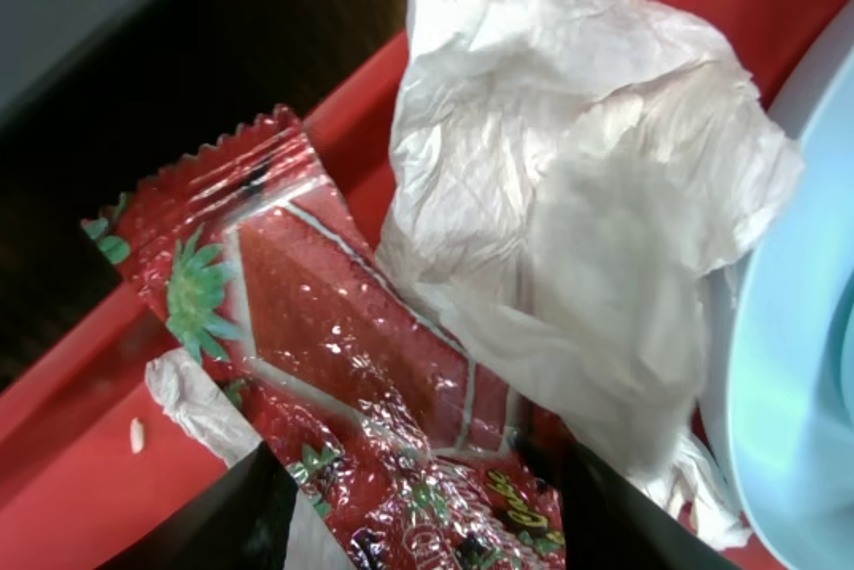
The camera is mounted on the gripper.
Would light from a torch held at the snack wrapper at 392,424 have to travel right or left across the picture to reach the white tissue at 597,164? right
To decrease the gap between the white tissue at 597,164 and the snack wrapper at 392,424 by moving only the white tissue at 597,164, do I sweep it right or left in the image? left
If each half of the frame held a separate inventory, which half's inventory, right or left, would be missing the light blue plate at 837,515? left
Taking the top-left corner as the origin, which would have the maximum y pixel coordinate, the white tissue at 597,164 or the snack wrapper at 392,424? the snack wrapper
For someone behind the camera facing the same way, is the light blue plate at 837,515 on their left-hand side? no
